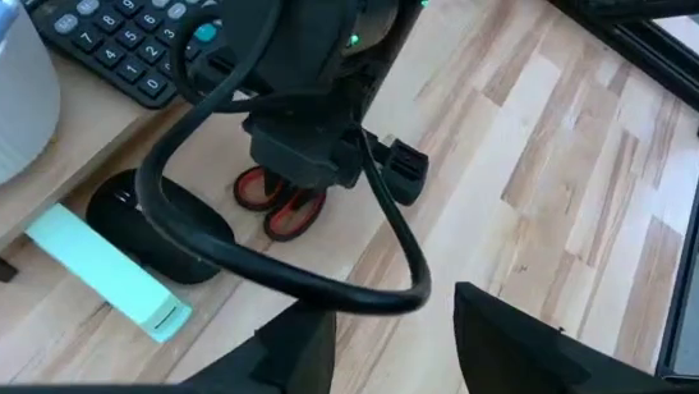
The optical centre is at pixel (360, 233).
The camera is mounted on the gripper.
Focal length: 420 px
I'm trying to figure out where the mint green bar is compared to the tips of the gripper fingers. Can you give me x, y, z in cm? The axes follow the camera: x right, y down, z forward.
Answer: -22.4, -1.9, 18.2
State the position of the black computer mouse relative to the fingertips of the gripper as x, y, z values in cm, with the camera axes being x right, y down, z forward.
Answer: -20.1, -2.9, 21.3
